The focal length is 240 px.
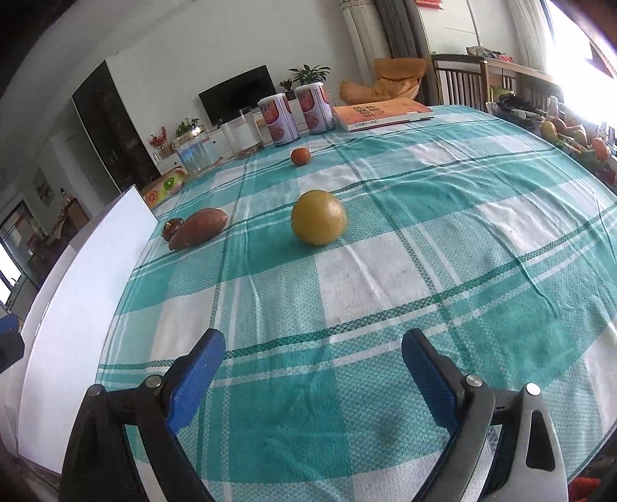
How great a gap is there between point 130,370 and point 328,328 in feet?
0.693

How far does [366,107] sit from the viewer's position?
0.462m

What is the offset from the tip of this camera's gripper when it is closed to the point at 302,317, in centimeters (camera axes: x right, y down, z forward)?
(-0.8, 0.1, 3.9)

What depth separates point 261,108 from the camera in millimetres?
428

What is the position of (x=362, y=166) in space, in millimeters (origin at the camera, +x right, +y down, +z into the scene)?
(69, -137, 302)

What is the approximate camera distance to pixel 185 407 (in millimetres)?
65

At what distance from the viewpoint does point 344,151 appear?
36.0 centimetres

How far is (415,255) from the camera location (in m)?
0.177

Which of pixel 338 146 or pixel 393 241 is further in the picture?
pixel 338 146

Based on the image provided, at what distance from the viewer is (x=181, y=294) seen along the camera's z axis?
22.8 cm

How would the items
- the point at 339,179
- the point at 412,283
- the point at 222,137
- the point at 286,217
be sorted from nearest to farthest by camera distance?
the point at 412,283
the point at 286,217
the point at 339,179
the point at 222,137

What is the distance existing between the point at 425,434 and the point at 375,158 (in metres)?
0.327

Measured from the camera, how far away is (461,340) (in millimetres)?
120

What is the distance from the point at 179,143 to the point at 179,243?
0.341m

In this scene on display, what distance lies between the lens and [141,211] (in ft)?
1.179

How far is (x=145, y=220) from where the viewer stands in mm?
370

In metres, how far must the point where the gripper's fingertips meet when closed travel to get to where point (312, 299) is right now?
0.049

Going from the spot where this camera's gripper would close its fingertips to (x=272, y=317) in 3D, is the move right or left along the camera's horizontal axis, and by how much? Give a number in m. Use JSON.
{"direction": "left", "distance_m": 0.031}

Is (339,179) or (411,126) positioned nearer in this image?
(339,179)

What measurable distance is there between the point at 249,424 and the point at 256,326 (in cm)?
7.5

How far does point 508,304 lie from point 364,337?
0.351ft

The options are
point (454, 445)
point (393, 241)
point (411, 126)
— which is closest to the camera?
point (454, 445)

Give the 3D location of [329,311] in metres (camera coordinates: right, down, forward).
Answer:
(0.012, 0.032, 0.166)

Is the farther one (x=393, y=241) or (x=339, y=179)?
(x=339, y=179)

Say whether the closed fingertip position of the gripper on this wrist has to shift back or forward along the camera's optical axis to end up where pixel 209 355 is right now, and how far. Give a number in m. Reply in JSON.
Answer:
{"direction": "back", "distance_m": 0.034}

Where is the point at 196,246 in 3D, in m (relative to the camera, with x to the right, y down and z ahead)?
(-0.153, -0.025, 0.286)
